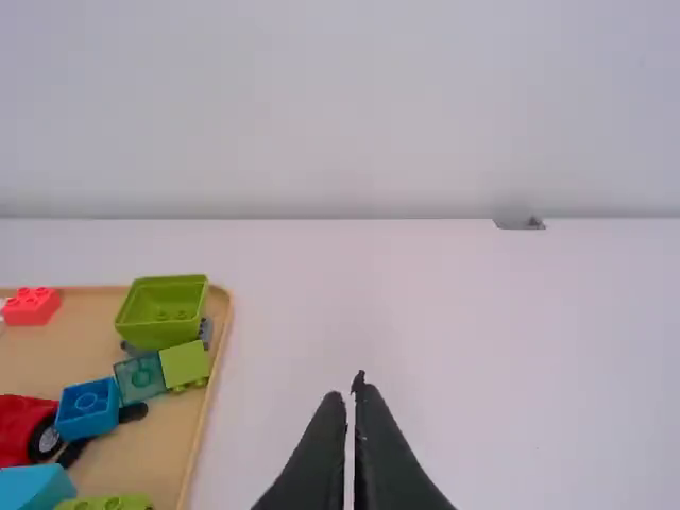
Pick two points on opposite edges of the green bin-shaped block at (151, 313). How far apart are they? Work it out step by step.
Real size ≈ 6.8 cm
Edge pixels: (115, 315), (204, 311)
Size in pixels = √((204 − 115)² + (315 − 311)²) = 89 px
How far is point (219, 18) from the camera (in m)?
0.460
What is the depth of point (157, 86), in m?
0.496
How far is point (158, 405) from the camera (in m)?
0.308
